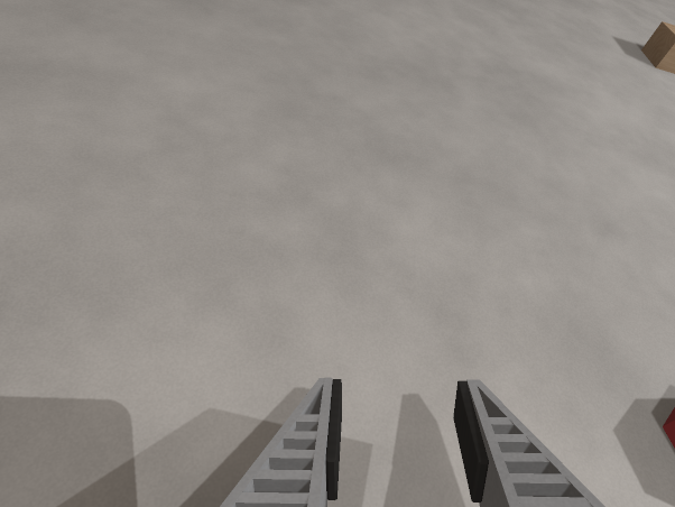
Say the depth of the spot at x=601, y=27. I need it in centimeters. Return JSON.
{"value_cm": 43.9}
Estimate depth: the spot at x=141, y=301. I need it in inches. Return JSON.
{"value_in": 5.8}
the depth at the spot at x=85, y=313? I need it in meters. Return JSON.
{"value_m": 0.140}
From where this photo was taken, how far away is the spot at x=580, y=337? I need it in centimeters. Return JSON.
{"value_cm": 17.8}
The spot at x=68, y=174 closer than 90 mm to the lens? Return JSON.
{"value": false}
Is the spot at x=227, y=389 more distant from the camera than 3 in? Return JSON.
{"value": true}
